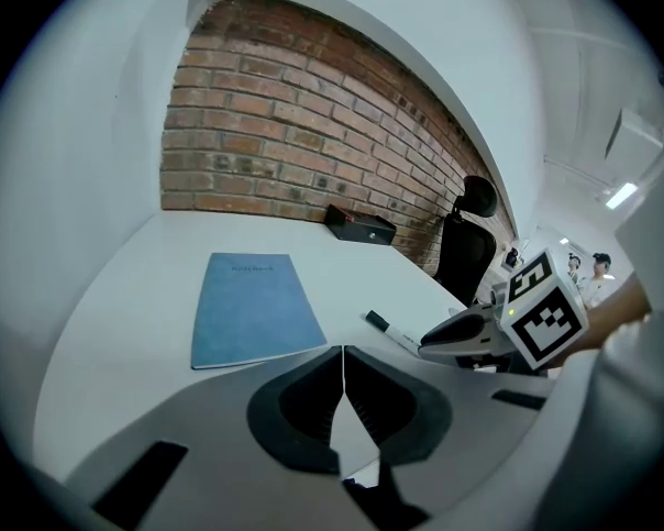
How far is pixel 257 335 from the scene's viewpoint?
17.6cm

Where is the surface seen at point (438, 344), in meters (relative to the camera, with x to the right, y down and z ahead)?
(0.136, 0.103, 0.179)

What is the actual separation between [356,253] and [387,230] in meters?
0.200

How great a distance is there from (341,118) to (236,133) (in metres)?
0.324

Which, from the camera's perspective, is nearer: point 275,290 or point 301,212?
point 275,290

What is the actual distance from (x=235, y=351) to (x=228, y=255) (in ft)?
0.621

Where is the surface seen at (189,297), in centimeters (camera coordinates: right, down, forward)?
(-19.9, 4.4, 19.1)

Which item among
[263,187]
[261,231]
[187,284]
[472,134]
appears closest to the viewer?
[187,284]

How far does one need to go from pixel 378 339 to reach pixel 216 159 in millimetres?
586

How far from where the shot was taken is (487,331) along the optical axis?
135 millimetres

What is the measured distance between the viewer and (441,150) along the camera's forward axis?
0.647 meters

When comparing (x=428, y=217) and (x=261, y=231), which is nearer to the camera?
(x=261, y=231)

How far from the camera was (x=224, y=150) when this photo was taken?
0.366 metres

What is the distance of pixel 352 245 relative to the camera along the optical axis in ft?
1.695

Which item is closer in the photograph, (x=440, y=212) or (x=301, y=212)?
(x=301, y=212)

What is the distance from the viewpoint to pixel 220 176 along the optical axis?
40.1cm

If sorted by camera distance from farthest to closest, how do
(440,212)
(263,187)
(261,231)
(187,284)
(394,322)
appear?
(440,212)
(263,187)
(261,231)
(394,322)
(187,284)

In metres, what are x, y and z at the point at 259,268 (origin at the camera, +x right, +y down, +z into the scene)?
(-0.124, 0.006, 0.276)

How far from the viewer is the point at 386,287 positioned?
364 millimetres

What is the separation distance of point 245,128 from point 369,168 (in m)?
0.445

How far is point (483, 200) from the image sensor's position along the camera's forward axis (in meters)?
0.561

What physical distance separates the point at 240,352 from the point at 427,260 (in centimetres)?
128.5

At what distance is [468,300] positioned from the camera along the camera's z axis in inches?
27.33
